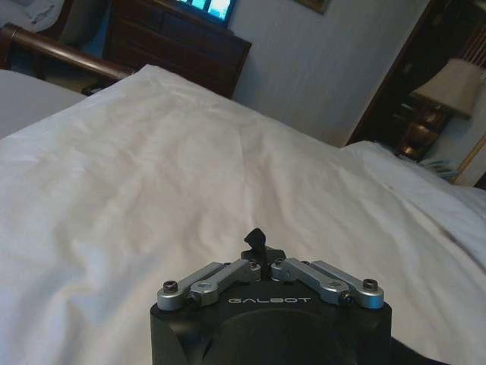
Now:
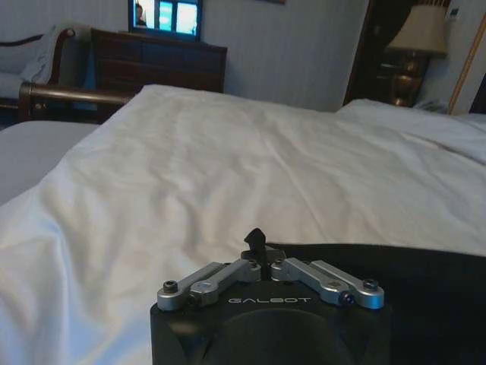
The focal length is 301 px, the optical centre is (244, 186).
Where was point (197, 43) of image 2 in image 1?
[222, 29]
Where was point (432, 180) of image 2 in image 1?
[427, 297]
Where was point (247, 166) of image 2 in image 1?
[205, 235]
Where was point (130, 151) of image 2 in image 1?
[59, 177]
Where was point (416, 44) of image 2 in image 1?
[443, 98]
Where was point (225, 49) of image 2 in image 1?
[250, 44]
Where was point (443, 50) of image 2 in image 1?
[468, 112]
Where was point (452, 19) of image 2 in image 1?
[484, 83]
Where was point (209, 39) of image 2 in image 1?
[237, 29]
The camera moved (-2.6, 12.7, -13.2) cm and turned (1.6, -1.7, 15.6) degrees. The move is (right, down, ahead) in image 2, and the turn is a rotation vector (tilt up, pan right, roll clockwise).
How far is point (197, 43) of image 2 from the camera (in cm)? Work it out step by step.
Same point in image 1: (222, 29)
Lens distortion: small
With the camera's turn undone = (222, 29) rotated by (-1.6, 1.7, -15.6) degrees = (192, 50)
Parallax in y = 50 − 43 = 7 px, too small to triangulate
Depth ≈ 268.8 cm
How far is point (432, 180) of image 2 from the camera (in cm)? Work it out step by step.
Same point in image 1: (427, 297)
Lens distortion: small
With the camera's turn undone = (427, 297) rotated by (-1.6, 1.7, -15.6) degrees = (466, 253)
Parallax in y = 253 − 180 = 73 px
Pixels from centre = 253 − 186 = 67 px
Depth = (focal length × move down − pixels from centre × move ahead) / parallax = (301 × 12.7 − 67 × (-13.2)) / 73 = (3822.7 − (-884.4)) / 73 = 4707.1 / 73 = 64.5 cm
